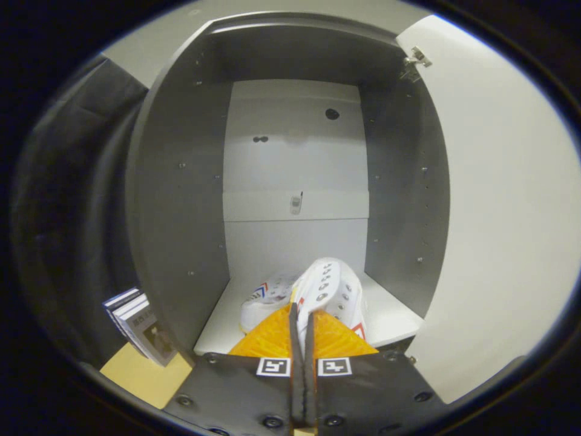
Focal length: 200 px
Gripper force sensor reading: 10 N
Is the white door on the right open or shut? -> Open.
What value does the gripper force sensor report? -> The gripper force sensor reports 10 N.
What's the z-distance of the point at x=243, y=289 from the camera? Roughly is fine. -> 39 centimeters
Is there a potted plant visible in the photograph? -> No, there is not.
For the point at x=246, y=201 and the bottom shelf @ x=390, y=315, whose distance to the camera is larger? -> the point at x=246, y=201
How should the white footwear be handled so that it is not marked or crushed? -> Grip it gently with clean fingers.
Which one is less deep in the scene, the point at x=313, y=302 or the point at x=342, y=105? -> the point at x=313, y=302
